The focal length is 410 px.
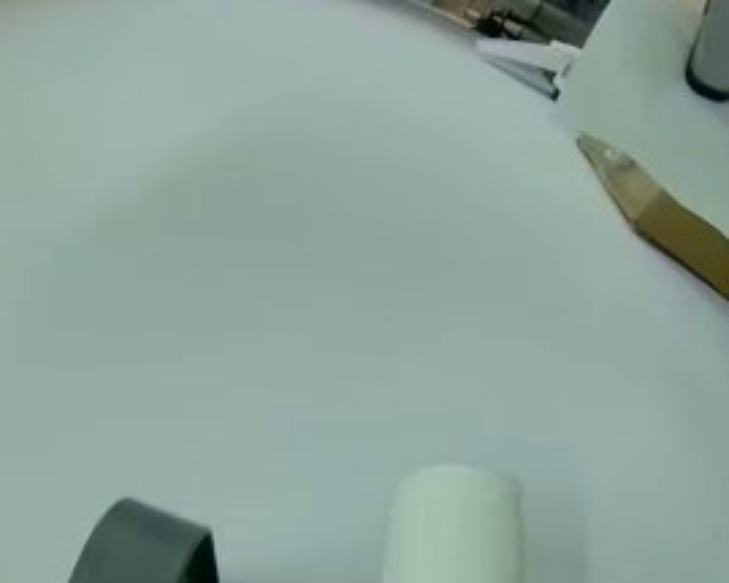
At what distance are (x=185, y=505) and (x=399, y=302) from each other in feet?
0.658

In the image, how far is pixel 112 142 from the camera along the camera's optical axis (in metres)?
0.377

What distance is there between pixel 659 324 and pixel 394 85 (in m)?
0.687

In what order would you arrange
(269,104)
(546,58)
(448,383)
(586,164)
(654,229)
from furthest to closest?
(546,58)
(586,164)
(654,229)
(269,104)
(448,383)

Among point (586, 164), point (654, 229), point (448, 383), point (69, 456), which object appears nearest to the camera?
point (69, 456)

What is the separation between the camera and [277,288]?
279 millimetres

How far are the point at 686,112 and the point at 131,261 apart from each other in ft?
0.993

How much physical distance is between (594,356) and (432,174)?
0.307m

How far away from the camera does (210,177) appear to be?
0.364 meters

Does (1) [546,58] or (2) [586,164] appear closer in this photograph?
(2) [586,164]

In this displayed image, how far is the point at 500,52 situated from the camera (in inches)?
80.42

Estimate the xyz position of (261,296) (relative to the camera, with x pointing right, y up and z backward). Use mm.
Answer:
(-65, -2, -269)

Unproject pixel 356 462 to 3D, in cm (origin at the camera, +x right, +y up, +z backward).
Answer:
(-0.6, -8.5, -19.6)

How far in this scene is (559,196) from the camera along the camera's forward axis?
709mm

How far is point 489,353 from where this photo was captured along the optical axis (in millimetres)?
296

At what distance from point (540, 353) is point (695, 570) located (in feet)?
0.706

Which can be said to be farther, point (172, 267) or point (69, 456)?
point (172, 267)

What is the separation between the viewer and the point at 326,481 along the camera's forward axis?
18.3cm

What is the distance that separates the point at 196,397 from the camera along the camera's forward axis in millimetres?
201

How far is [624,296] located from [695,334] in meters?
0.160

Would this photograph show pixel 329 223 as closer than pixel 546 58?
Yes

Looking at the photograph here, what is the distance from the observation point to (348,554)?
0.157m

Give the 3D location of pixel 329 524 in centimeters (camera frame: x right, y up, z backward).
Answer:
(-1.9, -10.3, -16.6)
